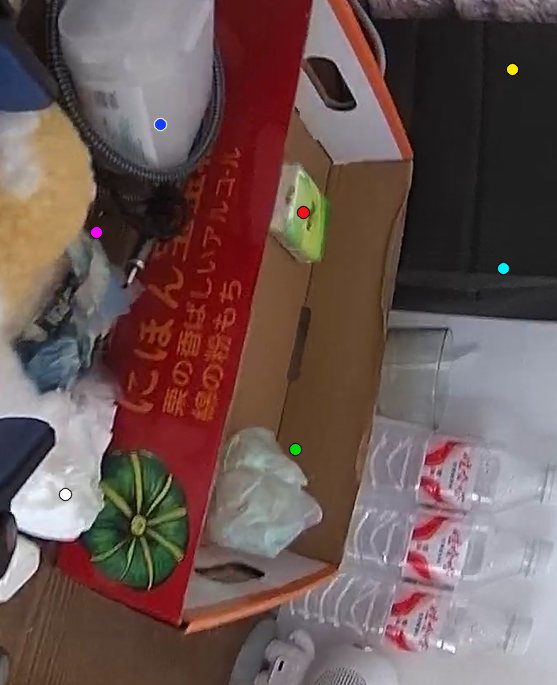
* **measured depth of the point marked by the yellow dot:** 497 millimeters
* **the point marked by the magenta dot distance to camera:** 265 millimeters
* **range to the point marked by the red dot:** 427 millimeters
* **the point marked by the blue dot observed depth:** 219 millimeters
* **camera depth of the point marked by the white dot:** 227 millimeters
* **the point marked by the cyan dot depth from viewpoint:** 456 millimeters
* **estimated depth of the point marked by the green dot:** 478 millimeters
